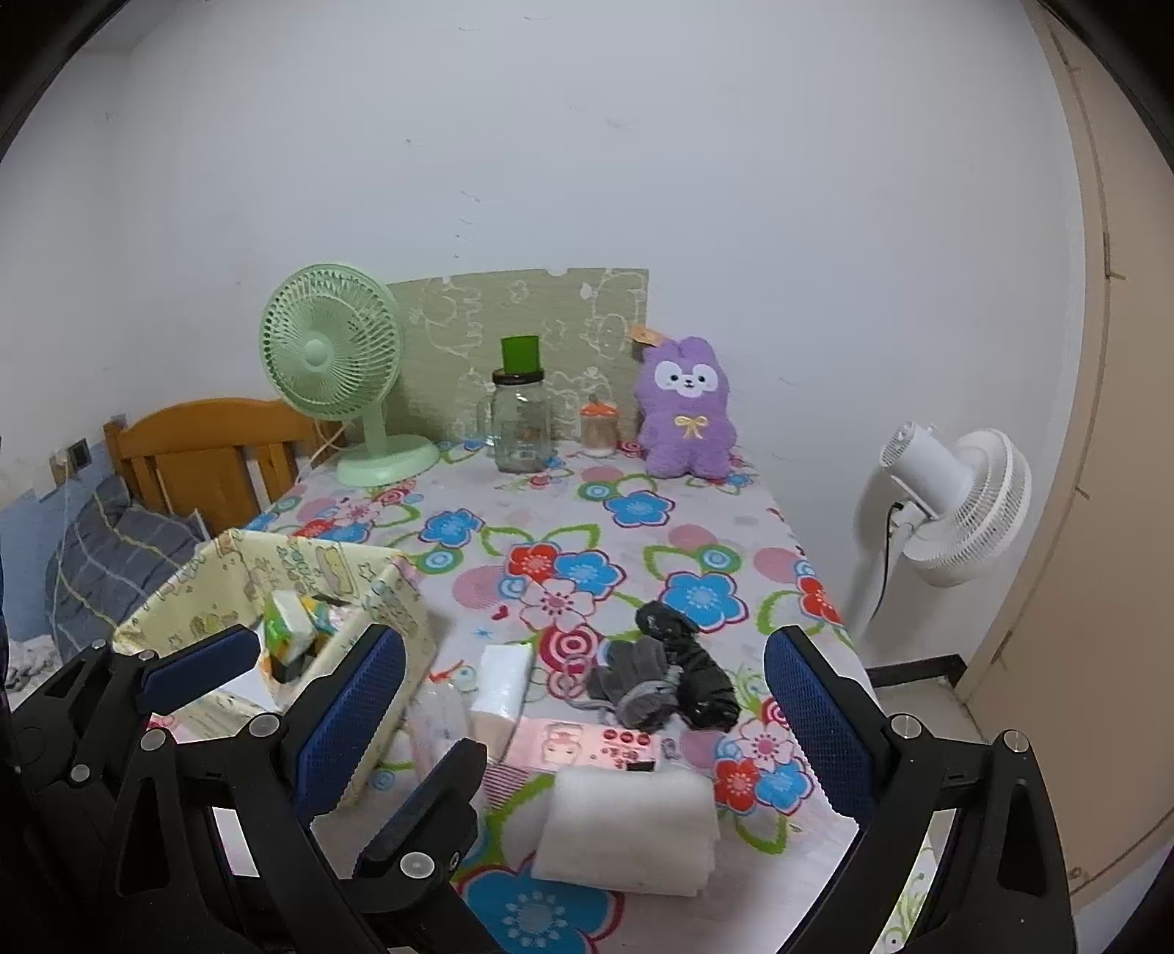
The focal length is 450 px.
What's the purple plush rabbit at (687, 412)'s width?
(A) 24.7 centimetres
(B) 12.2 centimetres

(B)

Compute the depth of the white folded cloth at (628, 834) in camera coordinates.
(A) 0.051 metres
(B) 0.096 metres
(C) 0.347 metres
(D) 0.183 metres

(D)

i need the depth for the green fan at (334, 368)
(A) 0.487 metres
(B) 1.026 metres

(A)

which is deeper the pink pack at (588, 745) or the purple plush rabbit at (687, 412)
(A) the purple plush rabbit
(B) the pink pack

(A)

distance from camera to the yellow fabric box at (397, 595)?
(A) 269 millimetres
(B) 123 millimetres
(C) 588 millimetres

(A)

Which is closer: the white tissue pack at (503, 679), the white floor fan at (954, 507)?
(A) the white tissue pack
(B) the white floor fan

(A)

